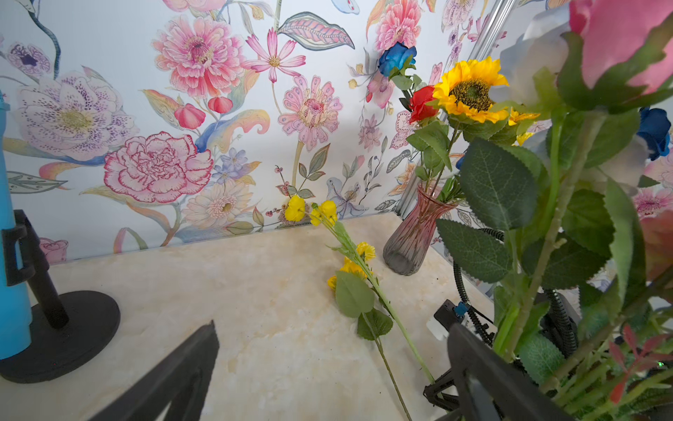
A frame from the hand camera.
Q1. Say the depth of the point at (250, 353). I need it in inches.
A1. 14.4in

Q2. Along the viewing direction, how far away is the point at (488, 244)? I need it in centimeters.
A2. 15.9cm

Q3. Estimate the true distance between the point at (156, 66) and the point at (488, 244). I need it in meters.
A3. 0.458m

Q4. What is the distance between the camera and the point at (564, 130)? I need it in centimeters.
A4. 15.7cm

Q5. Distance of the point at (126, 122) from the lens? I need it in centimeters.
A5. 35.7cm

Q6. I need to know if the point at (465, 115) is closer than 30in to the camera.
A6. yes

